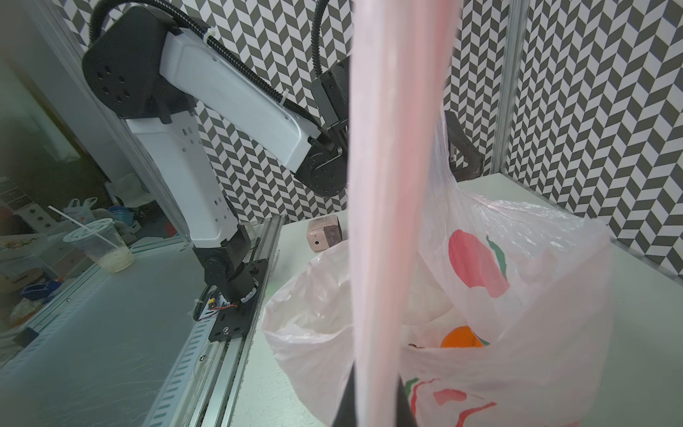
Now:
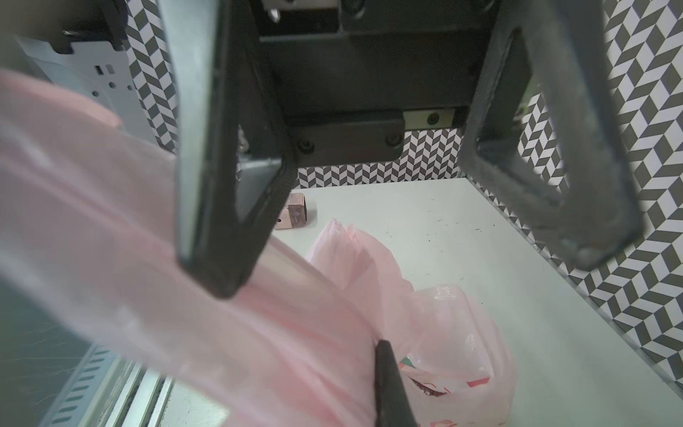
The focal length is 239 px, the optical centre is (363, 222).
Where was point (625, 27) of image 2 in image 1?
out of view
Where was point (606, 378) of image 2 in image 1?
out of view
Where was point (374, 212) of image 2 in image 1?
hidden
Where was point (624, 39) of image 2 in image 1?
out of view
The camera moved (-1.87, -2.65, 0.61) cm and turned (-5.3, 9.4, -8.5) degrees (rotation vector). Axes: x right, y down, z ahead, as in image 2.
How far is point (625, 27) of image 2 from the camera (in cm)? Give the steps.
Match in image 1: out of view, so can't triangulate
Depth by eye ≈ 39.4 cm
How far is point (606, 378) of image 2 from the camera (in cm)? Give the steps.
Match in image 1: out of view, so can't triangulate
Depth by eye ≈ 35.8 cm
